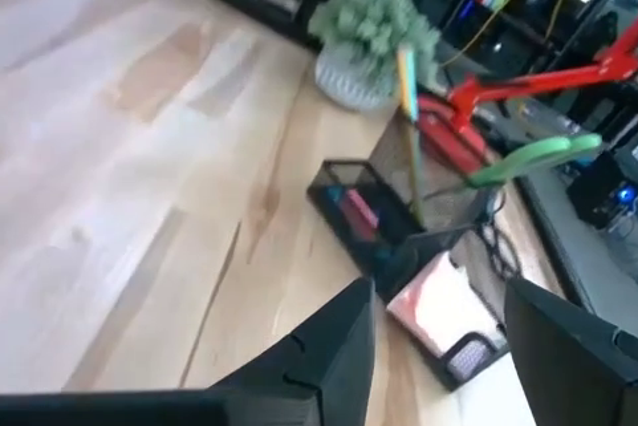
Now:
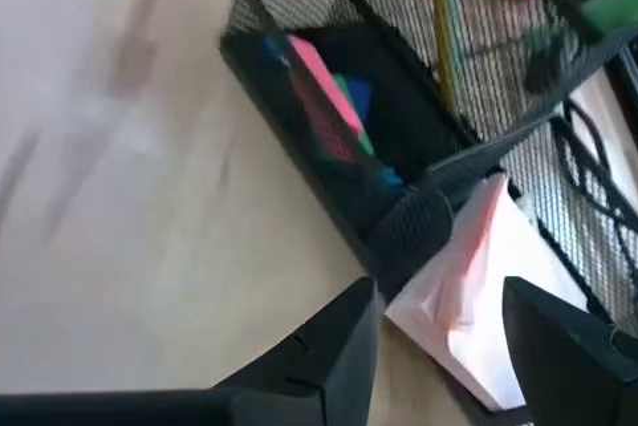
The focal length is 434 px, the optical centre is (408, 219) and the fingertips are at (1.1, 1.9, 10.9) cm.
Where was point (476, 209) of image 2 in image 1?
[431, 264]
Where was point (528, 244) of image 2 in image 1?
[460, 286]
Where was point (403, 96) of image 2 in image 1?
[395, 218]
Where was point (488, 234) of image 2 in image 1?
[433, 274]
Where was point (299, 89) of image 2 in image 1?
[346, 210]
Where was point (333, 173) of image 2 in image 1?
[360, 249]
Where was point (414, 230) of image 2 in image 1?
[399, 267]
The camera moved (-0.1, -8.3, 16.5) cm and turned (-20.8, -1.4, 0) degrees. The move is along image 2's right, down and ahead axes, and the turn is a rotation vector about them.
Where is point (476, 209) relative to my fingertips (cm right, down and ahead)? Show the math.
Same point in image 1: (431, 264)
Lens distortion: small
Corrected for the turn = (431, 264) rotated by (20.8, 1.4, 0) degrees = (443, 104)
Shift in y = 104 - 209 = -105 px
Pixels from centre = 104 - 219 = -115 px
Depth = (focal length * move down - pixels from centre * move ahead) / shift = (434 * (-8.3) - (-115) * 16.5) / (-105) = (-3602.2 - (-1897.5)) / (-105) = -1704.7 / (-105) = 16.2 cm
Right of the camera = (x - centre x) * depth / focal length = (476 - 408) * 16.2 / 434 = 2.5 cm
Down from the camera = (y - centre y) * depth / focal length = (209 - 219) * 16.2 / 434 = -0.4 cm
From the fingertips = (right, down, depth) - fingertips = (2.5, -0.4, 16.2) - (1.1, 1.9, 10.9) = (1.4, -2.3, 5.3) cm
Between the fingers? no
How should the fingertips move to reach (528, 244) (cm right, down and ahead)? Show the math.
Same point in image 1: (460, 286)
Lens distortion: small
Corrected for the turn = (460, 286) rotated by (20.8, 1.4, 0) degrees = (472, 127)
Shift in y = 127 - 244 = -117 px
Pixels from centre = 127 - 219 = -92 px
Depth = (focal length * move down - pixels from centre * move ahead) / shift = (434 * (-8.3) - (-92) * 16.5) / (-117) = (-3602.2 - (-1518)) / (-117) = -2084.2 / (-117) = 17.8 cm
Right of the camera = (x - centre x) * depth / focal length = (528 - 408) * 17.8 / 434 = 4.9 cm
Down from the camera = (y - centre y) * depth / focal length = (244 - 219) * 17.8 / 434 = 1.0 cm
From the fingertips = (right, down, depth) - fingertips = (4.9, 1.0, 17.8) - (1.1, 1.9, 10.9) = (3.8, -0.9, 6.9) cm
Between the fingers? no
